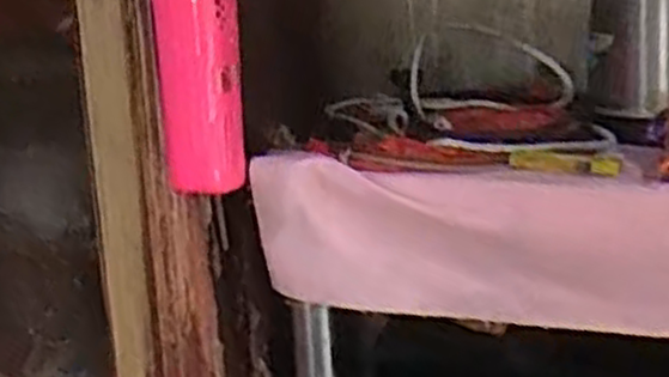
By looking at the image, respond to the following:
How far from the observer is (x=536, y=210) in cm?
69.5

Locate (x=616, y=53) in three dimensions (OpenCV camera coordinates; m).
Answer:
(0.254, -0.123, 0.854)

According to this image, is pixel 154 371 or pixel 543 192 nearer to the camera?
pixel 543 192

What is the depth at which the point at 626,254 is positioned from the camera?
677 millimetres

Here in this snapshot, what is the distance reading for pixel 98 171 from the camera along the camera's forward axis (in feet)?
2.52

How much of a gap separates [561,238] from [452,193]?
86mm

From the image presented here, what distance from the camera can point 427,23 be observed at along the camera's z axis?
1162mm

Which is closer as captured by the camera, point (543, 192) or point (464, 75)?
point (543, 192)

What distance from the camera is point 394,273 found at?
2.425ft

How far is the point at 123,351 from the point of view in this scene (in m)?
0.80

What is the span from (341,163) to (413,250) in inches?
3.67

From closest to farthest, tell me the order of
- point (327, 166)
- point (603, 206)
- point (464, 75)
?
point (603, 206) < point (327, 166) < point (464, 75)

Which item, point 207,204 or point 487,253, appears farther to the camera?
point 207,204

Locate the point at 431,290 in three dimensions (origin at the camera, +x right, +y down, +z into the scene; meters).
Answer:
(0.074, 0.078, 0.726)

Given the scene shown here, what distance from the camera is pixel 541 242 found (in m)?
0.69

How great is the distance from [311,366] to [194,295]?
12.4 centimetres

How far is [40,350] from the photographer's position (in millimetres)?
1144

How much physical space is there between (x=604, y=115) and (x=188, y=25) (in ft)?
1.30

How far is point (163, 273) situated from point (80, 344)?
1.505ft

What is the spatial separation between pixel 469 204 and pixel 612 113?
227 mm

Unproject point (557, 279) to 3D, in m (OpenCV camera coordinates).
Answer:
(0.160, 0.065, 0.693)

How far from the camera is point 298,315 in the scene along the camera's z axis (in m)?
0.80

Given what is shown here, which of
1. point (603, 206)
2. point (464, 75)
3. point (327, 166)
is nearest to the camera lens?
point (603, 206)
